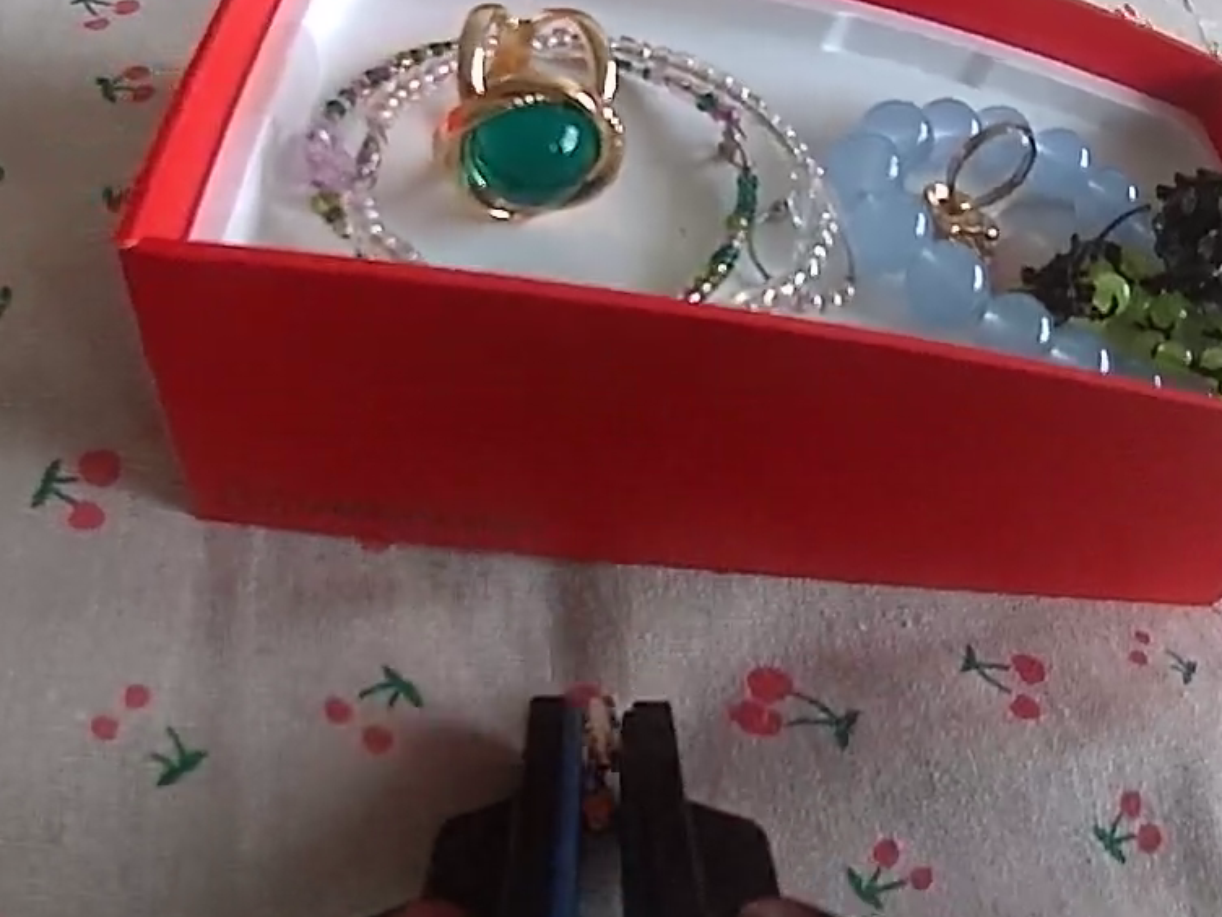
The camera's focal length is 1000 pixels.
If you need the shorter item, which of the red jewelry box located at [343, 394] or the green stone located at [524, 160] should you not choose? the red jewelry box
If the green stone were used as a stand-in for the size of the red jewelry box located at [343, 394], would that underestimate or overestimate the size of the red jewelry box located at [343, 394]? underestimate
